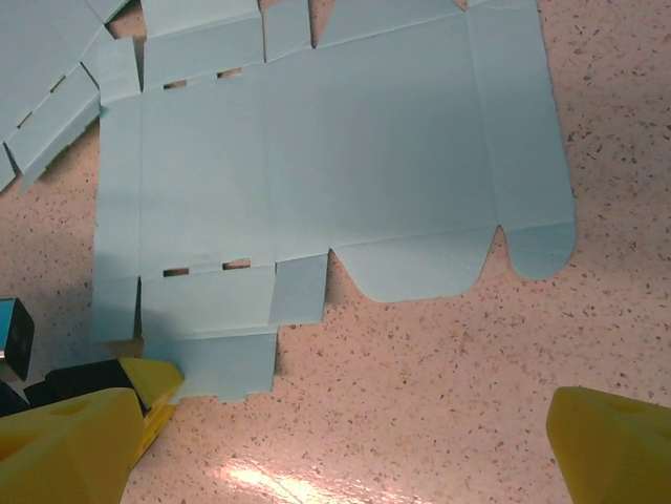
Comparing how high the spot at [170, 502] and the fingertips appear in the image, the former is lower.
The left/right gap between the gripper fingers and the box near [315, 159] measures 1.7 centimeters left.
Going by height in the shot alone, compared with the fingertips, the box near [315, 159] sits higher.
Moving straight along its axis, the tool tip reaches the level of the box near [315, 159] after 20.8 centimeters.
